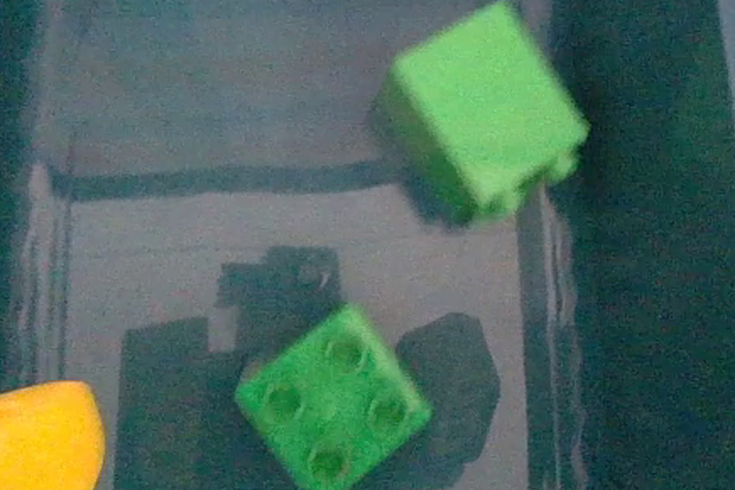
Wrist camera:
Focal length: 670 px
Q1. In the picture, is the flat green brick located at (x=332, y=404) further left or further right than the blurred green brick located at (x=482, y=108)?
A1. left

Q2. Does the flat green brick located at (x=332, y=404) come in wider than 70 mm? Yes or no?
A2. no

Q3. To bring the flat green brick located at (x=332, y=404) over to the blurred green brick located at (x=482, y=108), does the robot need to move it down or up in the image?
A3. up

